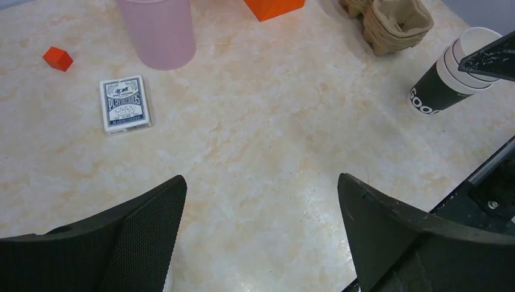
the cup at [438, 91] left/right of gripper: right
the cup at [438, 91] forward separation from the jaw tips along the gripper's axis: 265mm
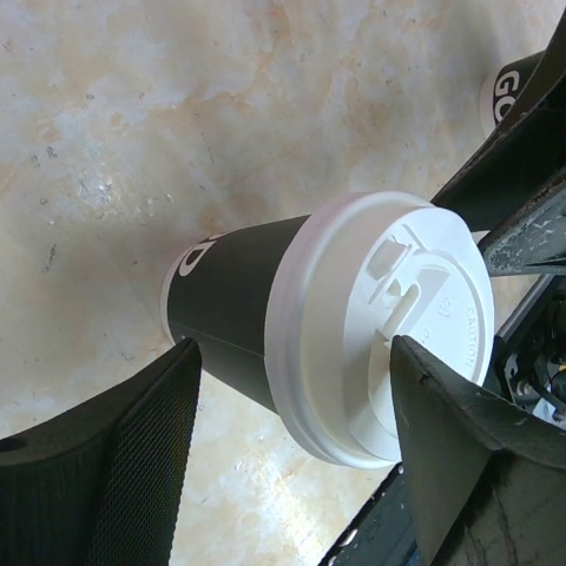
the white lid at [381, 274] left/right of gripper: right
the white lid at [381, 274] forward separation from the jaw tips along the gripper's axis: 11mm
